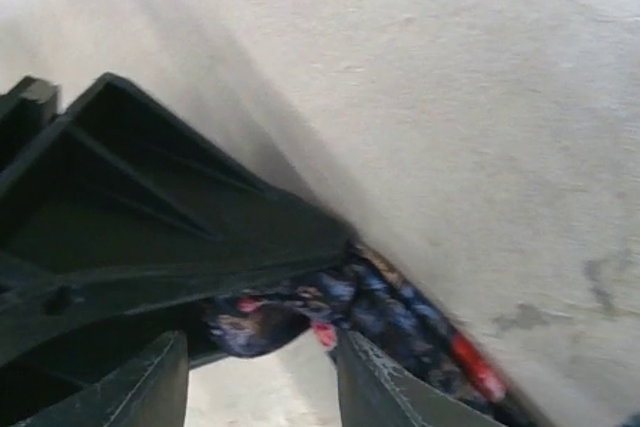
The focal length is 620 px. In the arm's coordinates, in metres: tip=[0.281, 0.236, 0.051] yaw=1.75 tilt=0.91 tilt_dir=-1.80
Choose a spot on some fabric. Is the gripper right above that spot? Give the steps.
Fabric: pixel (360, 298)
Spot straight below the gripper: (375, 278)
Gap right in the image ≈ -0.004 m
Gap up in the image ≈ -0.008 m
Image right, in the arm's axes = (cos(yaw), sin(yaw)) = (cos(1.75), sin(1.75)) = (-0.178, 0.984)
Image up, in the arm's axes = (-sin(yaw), cos(yaw)) = (-0.984, -0.178)
Move = gap right × image right + gap up × image up = -0.004 × (-0.178, 0.984) + (-0.008) × (-0.984, -0.178) = (0.009, -0.003) m
New position = tip + move = (0.281, 0.236) + (0.009, -0.003) = (0.290, 0.233) m
Length of the move = √(0.009² + (-0.003)²) = 0.009 m
Lined up (within 0.02 m)? 0.009 < 0.02, so yes
